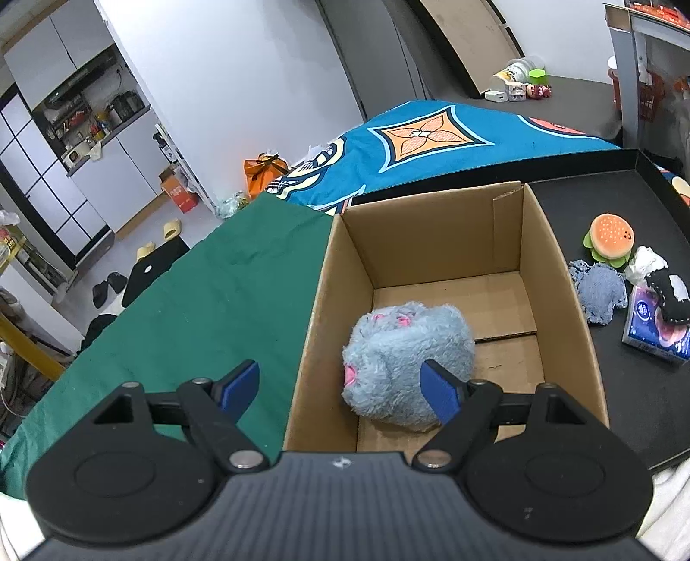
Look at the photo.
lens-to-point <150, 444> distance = 5.6 centimeters
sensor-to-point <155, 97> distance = 105.8 centimeters
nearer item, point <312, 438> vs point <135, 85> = Point <312, 438>
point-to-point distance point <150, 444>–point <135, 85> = 310.5 centimeters
